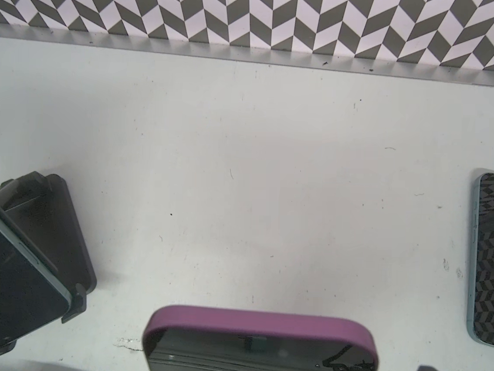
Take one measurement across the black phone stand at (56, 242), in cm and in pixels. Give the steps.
Physical size ≈ 11.4 cm
Edge pixels: (16, 179), (89, 292)
Size in the image = √((89 - 16)² + (292 - 179)²) = 135 px
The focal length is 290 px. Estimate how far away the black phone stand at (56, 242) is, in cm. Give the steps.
Depth = focal length × physical size / size in the image = 290 × 11.4 / 135 = 24.5 cm
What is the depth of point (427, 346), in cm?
24.4
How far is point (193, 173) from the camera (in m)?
0.289
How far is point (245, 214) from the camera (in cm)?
27.7
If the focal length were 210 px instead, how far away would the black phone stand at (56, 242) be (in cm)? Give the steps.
Depth = focal length × physical size / size in the image = 210 × 11.4 / 135 = 17.7 cm
